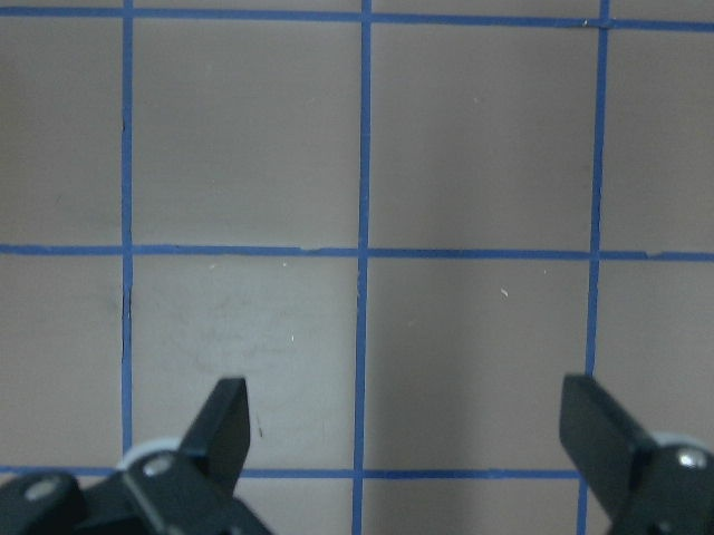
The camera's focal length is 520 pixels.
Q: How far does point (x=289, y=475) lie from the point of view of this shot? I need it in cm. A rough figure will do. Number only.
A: 54
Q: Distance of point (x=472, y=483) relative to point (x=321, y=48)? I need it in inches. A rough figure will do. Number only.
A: 19
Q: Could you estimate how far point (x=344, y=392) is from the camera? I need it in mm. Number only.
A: 542
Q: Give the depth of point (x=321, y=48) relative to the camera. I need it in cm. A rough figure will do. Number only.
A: 53
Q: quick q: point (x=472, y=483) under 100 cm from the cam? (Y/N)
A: Y
